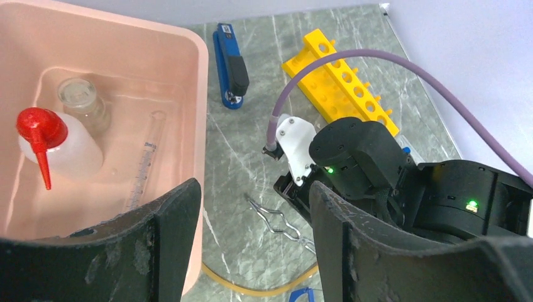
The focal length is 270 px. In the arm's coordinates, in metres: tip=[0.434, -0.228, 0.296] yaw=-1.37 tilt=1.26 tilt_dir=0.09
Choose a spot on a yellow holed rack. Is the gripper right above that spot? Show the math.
Yellow holed rack: at (332, 94)
Going straight down, the gripper lands at: (196, 226)
Offset right in the picture ≈ 0.235 m
Offset up in the picture ≈ 0.260 m
Picture right, in the arm's axes = (cos(yaw), sin(yaw)) = (cos(-1.37), sin(-1.37)) = (0.199, -0.980)
Picture up, in the arm's axes = (-sin(yaw), cos(yaw)) = (0.980, 0.199)
Move = offset right × picture right + offset up × picture up = 0.235 × (0.199, -0.980) + 0.260 × (0.980, 0.199) = (0.302, -0.179) m
New position = tip + move = (0.434, -0.228) + (0.302, -0.179) = (0.736, -0.407) m
Distance to move = √(0.302² + (-0.179)²) = 0.351 m
Lined up (within 0.02 m)? 0.351 ≥ 0.02, so no
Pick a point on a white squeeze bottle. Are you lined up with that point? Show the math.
White squeeze bottle: at (58, 145)
Going straight down, the gripper lands at: (196, 226)
Offset right in the picture ≈ -0.154 m
Offset up in the picture ≈ 0.061 m
Picture right, in the arm's axes = (cos(yaw), sin(yaw)) = (cos(-1.37), sin(-1.37)) = (0.199, -0.980)
Picture up, in the arm's axes = (-sin(yaw), cos(yaw)) = (0.980, 0.199)
Move = offset right × picture right + offset up × picture up = -0.154 × (0.199, -0.980) + 0.061 × (0.980, 0.199) = (0.029, 0.163) m
New position = tip + move = (0.434, -0.228) + (0.029, 0.163) = (0.463, -0.065) m
Distance to move = √(0.029² + 0.163²) = 0.166 m
Lined up (within 0.02 m)? 0.166 ≥ 0.02, so no
